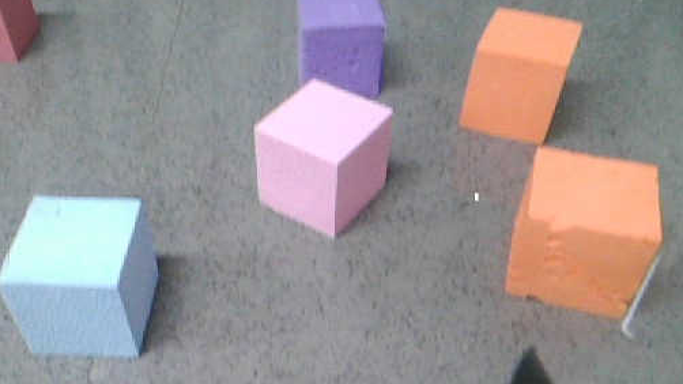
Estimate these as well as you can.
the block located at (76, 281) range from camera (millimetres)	323
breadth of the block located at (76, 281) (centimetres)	8.8
